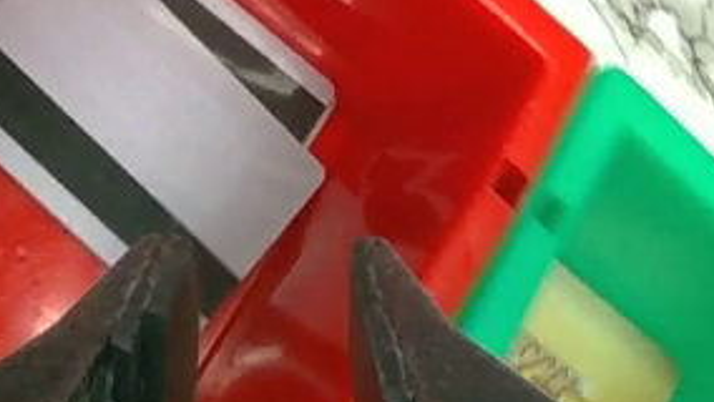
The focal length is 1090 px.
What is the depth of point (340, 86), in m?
0.272
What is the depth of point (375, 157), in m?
0.256
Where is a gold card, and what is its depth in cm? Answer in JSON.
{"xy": [597, 360], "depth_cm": 29.7}
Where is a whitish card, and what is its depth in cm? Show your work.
Position in the image: (154, 104)
Edges: (47, 208), (205, 46)
Size in the image = √((205 − 47)² + (208 − 46)²) = 226 px
Actual size ≈ 5.4 cm
Depth = focal length × actual size ÷ size in the image = 1090 × 5.4 ÷ 226 = 26.0 cm
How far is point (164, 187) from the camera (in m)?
0.256
